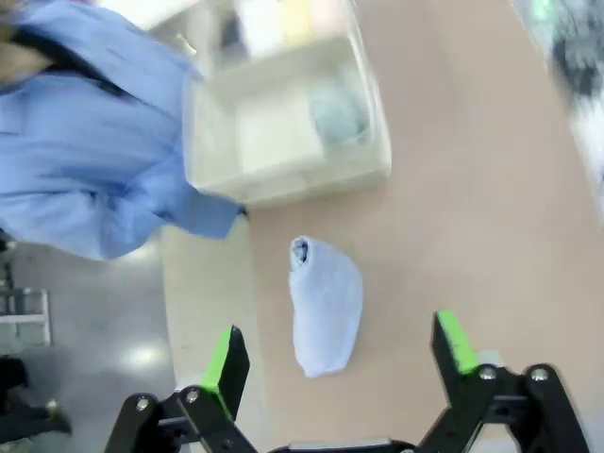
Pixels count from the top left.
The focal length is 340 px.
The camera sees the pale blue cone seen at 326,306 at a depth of 0.402 meters.
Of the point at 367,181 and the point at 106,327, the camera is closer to the point at 367,181.
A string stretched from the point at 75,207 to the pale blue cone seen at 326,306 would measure 0.421 meters.
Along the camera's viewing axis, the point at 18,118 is 0.367 meters out.
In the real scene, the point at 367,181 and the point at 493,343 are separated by 0.318 meters, point to point.
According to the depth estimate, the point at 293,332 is 0.546 meters from the camera.
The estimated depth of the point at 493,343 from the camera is 0.431 meters.
